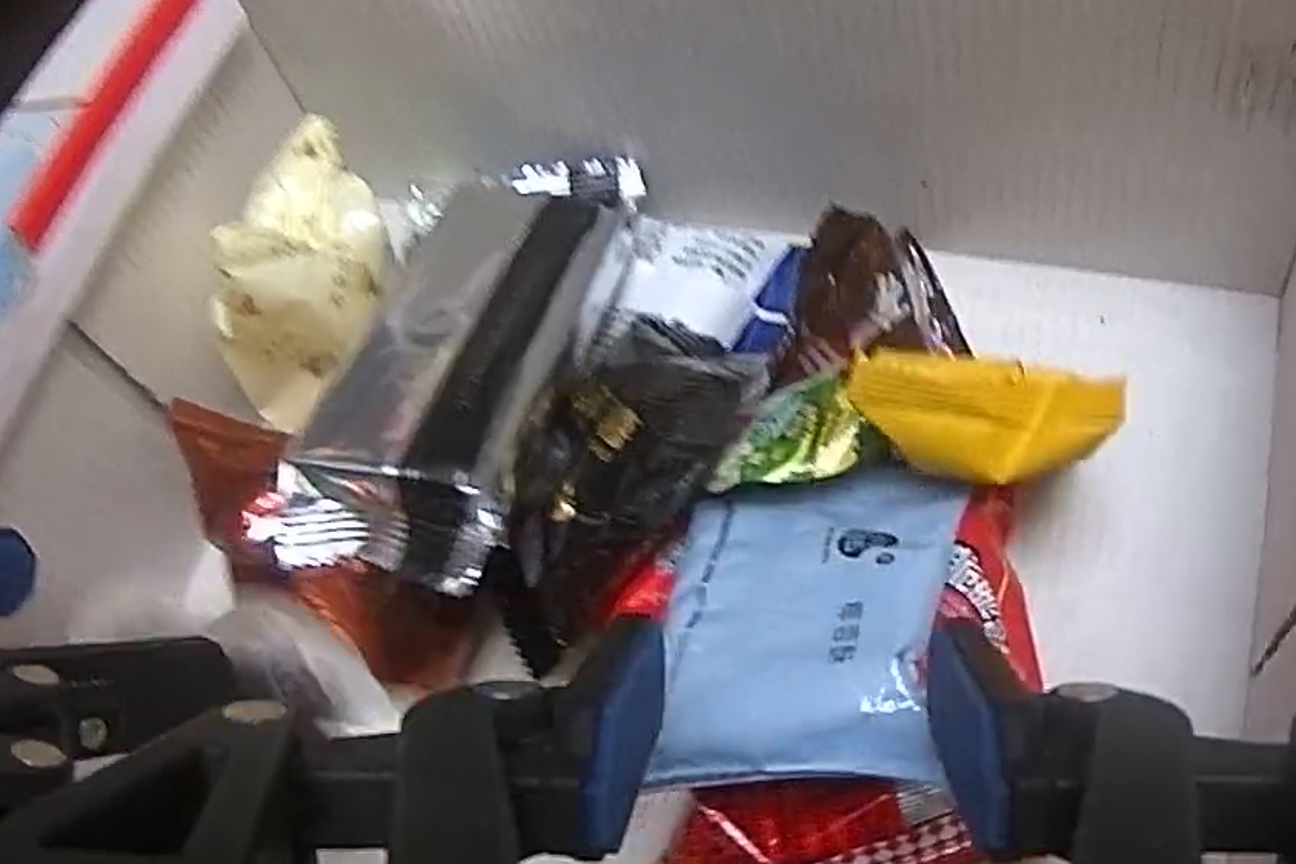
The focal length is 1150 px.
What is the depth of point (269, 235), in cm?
24.7
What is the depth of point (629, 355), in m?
0.25
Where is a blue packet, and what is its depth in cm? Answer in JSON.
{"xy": [801, 608], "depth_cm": 20.4}
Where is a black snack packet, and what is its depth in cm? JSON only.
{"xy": [638, 428], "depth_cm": 22.8}
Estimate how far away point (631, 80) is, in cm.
27.1
